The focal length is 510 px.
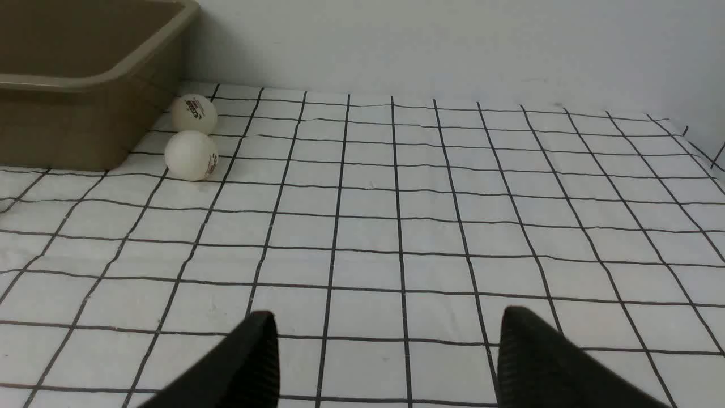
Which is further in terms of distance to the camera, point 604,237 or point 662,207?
point 662,207

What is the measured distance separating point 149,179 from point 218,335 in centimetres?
18.2

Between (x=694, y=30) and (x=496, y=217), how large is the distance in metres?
0.325

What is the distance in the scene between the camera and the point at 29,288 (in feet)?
1.059

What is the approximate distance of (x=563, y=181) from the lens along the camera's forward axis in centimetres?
46.9

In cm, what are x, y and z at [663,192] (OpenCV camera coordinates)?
(26.2, -1.9, 46.7)

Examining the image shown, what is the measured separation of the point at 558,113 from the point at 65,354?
1.699 ft

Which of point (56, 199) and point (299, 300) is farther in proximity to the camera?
point (56, 199)

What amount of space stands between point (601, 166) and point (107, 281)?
0.431 meters

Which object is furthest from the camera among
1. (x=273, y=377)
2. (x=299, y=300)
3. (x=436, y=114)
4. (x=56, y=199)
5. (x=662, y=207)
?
(x=436, y=114)

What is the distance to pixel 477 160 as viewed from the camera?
1.611ft

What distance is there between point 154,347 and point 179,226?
10.9 centimetres

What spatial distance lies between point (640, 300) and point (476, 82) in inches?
12.31

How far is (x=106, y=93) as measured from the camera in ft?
1.223

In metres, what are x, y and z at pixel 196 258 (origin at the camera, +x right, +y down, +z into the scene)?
(-0.122, 0.031, 0.356)

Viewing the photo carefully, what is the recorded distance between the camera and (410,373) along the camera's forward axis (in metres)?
0.293

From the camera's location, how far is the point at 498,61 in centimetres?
56.1

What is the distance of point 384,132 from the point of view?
52.4cm

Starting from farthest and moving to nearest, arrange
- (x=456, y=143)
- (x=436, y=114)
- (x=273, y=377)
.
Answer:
(x=436, y=114), (x=456, y=143), (x=273, y=377)

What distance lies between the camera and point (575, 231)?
41.0 cm

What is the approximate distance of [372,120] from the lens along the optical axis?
54.1 cm

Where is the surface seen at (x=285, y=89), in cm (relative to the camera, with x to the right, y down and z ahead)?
(-10.0, -14.0, 58.3)

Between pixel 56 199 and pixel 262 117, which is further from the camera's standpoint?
pixel 262 117
